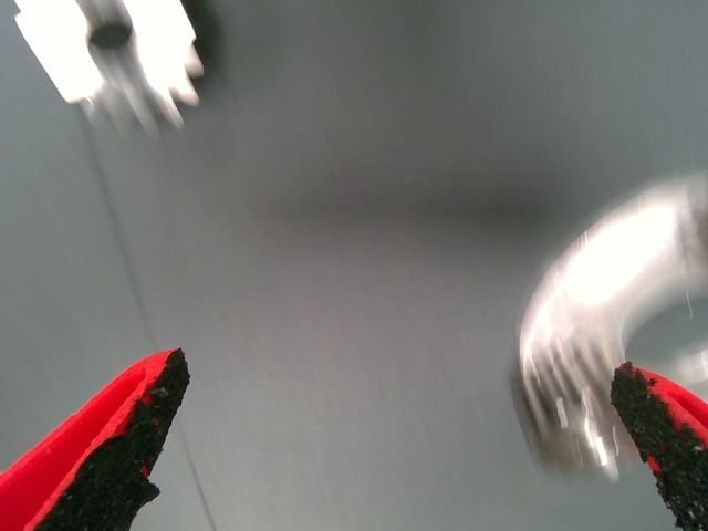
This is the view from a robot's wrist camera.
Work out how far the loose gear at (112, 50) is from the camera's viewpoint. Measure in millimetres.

Approx. 130 millimetres

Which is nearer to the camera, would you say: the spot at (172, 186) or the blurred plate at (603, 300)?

The spot at (172, 186)

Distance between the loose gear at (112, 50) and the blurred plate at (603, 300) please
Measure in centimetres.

Approx. 20.4 centimetres

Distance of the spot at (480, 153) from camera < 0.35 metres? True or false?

True

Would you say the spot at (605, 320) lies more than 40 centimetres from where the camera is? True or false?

False

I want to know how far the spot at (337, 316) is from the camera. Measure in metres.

Approx. 0.192 metres

